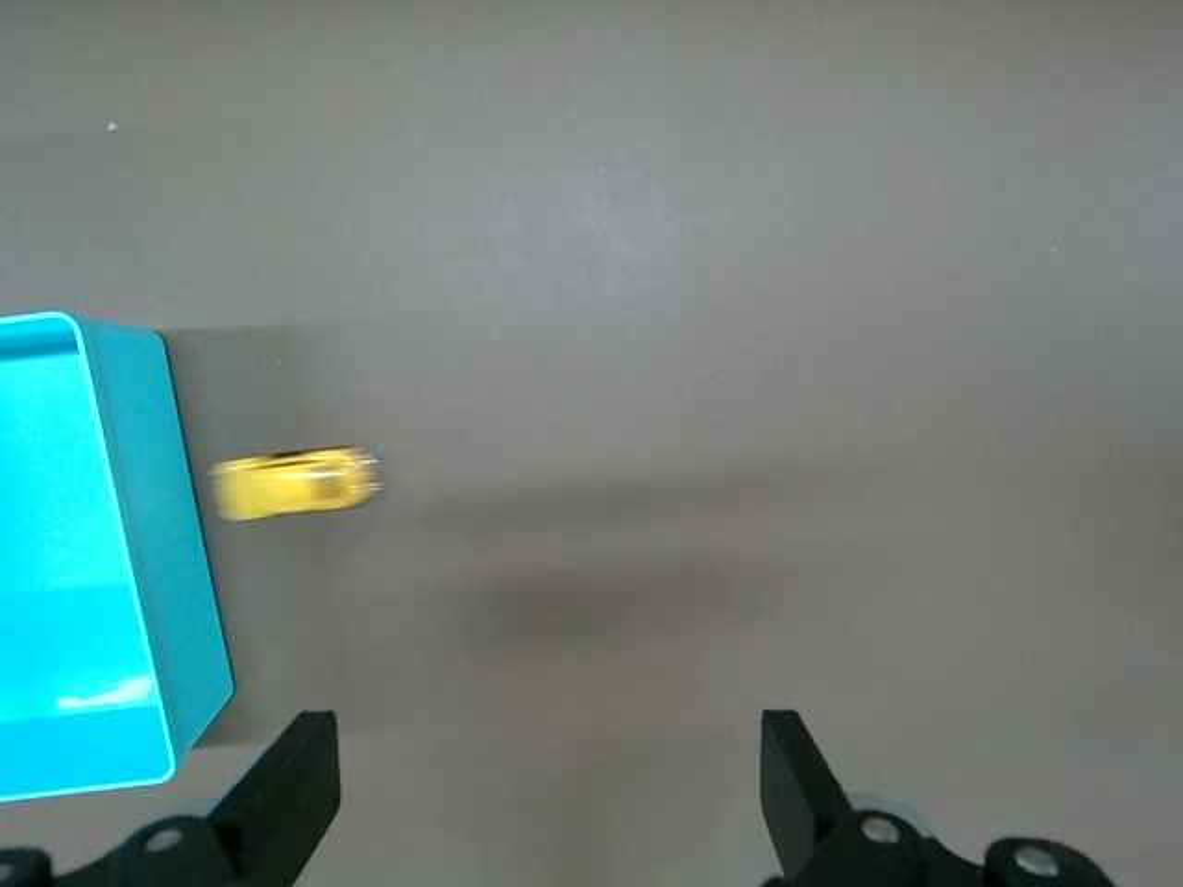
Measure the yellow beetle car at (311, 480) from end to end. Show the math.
Actual span ≈ 12.9 cm
Endpoints: (215, 492), (378, 472)
Span in pixels = sqrt((378 - 215)^2 + (492 - 472)^2) = 164 px
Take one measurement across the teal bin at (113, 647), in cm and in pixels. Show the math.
Actual span ≈ 32.1 cm
Endpoints: (116, 326), (116, 786)
Span in pixels = 786 - 326 = 460 px
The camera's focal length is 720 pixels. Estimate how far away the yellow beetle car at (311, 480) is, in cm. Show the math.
Depth = focal length * actual span / span in pixels = 720 * 12.9 / 164 = 56.6 cm
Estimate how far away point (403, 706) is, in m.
0.589
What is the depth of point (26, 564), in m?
0.562
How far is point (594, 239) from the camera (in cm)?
52.8
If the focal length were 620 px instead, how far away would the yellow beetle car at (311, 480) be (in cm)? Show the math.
Depth = focal length * actual span / span in pixels = 620 * 12.9 / 164 = 48.8 cm
